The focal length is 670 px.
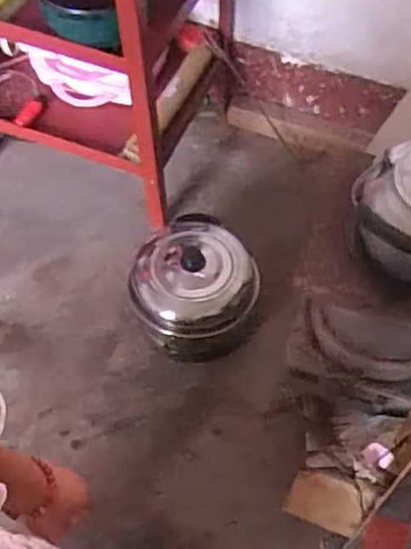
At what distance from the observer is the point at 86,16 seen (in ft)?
4.29

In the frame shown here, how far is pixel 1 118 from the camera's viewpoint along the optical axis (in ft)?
5.54

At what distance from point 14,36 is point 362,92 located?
807 mm

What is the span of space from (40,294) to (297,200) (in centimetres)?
68.6

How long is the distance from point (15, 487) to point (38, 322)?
1077 millimetres

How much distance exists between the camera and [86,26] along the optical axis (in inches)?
52.45

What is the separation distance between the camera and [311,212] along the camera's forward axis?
5.420 ft

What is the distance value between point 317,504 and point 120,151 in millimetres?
905

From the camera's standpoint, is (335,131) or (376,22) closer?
(376,22)

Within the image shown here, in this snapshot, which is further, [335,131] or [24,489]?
[335,131]

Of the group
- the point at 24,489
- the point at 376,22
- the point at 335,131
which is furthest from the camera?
the point at 335,131

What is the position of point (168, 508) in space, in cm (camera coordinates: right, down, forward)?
(-7.6, 49.1, 139.4)

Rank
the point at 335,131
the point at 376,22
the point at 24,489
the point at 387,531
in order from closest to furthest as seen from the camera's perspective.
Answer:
1. the point at 24,489
2. the point at 387,531
3. the point at 376,22
4. the point at 335,131

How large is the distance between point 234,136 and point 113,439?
884 millimetres

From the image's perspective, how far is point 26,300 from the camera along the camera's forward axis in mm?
1698

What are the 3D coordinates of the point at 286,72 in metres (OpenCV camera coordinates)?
(0.208, -0.504, 1.718)

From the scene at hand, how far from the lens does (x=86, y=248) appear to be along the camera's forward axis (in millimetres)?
1758

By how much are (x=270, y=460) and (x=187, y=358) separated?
0.30 meters

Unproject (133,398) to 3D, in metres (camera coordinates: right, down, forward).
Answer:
(-0.159, 0.280, 1.511)

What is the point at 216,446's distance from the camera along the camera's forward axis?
4.734 ft

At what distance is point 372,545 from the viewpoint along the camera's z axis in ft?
3.15

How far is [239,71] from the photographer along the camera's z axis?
173.6 centimetres

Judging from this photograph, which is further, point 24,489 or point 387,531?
point 387,531
